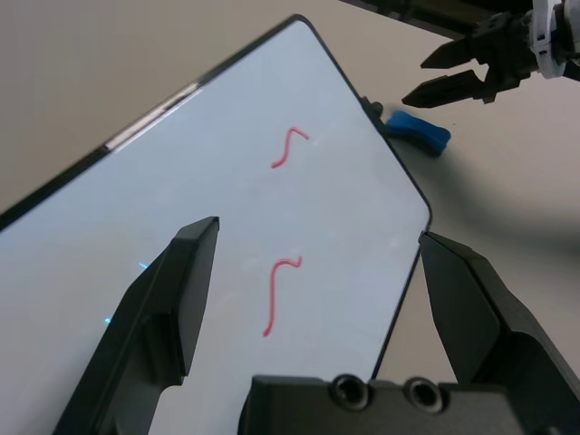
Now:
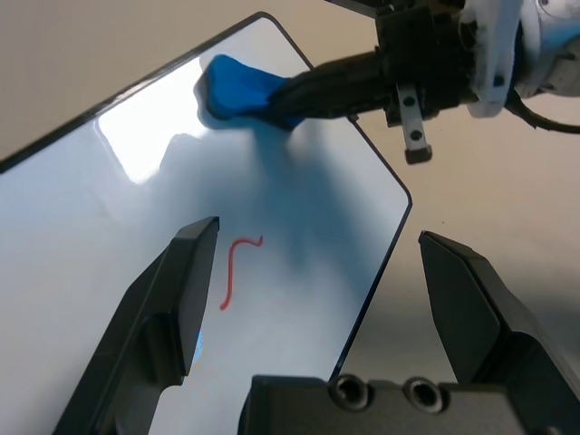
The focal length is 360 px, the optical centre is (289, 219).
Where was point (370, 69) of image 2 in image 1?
moved
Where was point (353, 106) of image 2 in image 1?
moved
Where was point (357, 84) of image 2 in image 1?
moved
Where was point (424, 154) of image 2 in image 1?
moved
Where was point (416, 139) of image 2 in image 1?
moved
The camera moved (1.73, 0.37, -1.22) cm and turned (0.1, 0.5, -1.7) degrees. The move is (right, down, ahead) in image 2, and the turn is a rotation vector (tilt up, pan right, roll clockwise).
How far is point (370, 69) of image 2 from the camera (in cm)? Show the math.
In image 1: it moved, so can't triangulate
Depth by eye ≈ 21.5 cm
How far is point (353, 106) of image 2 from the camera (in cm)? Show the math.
In image 1: it moved, so can't triangulate
Depth by eye ≈ 23.2 cm
